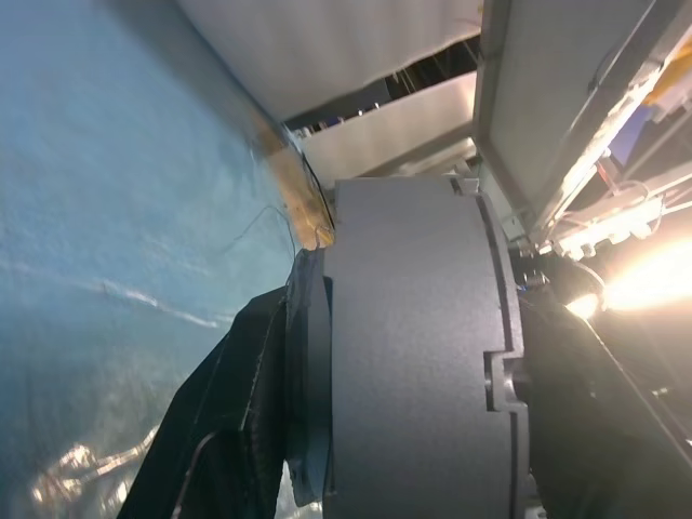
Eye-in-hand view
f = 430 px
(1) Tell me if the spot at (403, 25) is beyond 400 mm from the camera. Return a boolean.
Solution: True
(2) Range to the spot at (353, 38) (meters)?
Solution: Approximately 0.716 m.
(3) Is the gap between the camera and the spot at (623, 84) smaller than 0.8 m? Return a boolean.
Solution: True
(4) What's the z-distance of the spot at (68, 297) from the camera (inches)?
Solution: Approximately 6.4 in.
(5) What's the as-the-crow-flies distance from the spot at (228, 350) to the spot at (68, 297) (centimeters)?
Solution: Approximately 12.5 cm.
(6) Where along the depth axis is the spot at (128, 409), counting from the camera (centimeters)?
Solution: Approximately 16.3 cm.
